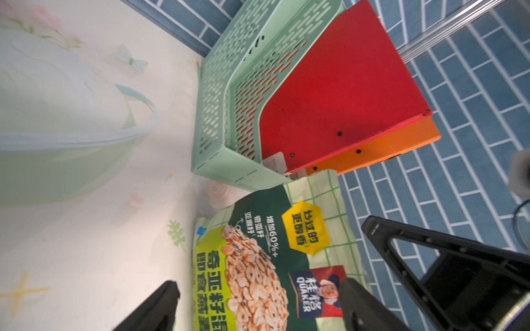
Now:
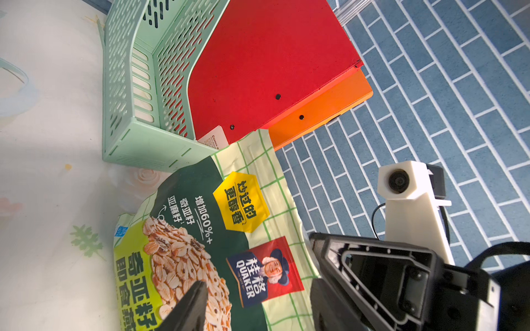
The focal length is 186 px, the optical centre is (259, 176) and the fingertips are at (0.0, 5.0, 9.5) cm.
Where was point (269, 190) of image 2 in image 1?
[332, 222]
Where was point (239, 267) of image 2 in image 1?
[299, 282]
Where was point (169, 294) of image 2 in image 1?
[238, 290]
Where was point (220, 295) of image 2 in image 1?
[279, 302]
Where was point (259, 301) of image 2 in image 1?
[314, 317]
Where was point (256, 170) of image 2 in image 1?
[322, 203]
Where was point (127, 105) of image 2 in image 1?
[218, 133]
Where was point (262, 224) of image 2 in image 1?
[323, 250]
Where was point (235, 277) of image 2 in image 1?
[295, 291]
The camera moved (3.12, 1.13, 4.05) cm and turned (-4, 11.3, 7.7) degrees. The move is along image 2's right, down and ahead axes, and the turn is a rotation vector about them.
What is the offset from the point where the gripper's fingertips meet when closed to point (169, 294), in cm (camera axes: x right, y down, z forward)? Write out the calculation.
Match in image 1: (238, 290)
Lens distortion: small
With the camera's turn undone = (238, 290) rotated by (4, -11.3, -7.7) degrees = (216, 280)
Disparity in x = 216 - 169 = 47 px
Pixels from centre = 216 - 259 = -43 px
Depth = (focal length × move right - pixels from centre × move ahead) / disparity = (186 × 3.12 - (-43) × 4.05) / 47 = (580.32 - (-174.15)) / 47 = 754.47 / 47 = 16.1 cm
Right of the camera ≈ -7.7 cm
Down from the camera ≈ 9.5 cm
Offset = (right, down, depth) - fingertips = (-7.7, 9.5, 16.1) - (0.0, 5.0, 9.5) = (-7.7, 4.5, 6.6) cm
Between the fingers? no
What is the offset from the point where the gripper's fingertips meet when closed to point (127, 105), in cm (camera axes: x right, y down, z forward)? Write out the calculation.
Match in image 1: (218, 133)
Lens distortion: small
With the camera's turn undone = (218, 133) rotated by (4, -11.3, -7.7) degrees = (169, 125)
Disparity in x = 169 - 127 = 42 px
Pixels from centre = 169 - 259 = -90 px
Depth = (focal length × move right - pixels from centre × move ahead) / disparity = (186 × 3.12 - (-90) × 4.05) / 42 = (580.32 - (-364.5)) / 42 = 944.82 / 42 = 22.5 cm
Right of the camera ≈ -15.9 cm
Down from the camera ≈ -8.1 cm
Offset = (right, down, depth) - fingertips = (-15.9, -8.1, 22.5) - (0.0, 5.0, 9.5) = (-15.9, -13.1, 13.0) cm
Between the fingers? no
